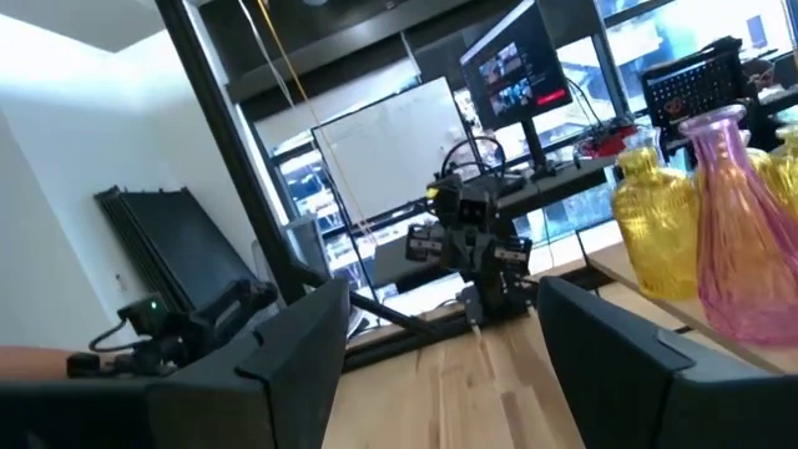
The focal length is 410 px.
In the comparison of the amber-yellow vase near (655,198) and the pink vase near (746,225), the gripper's nearest is the pink vase.
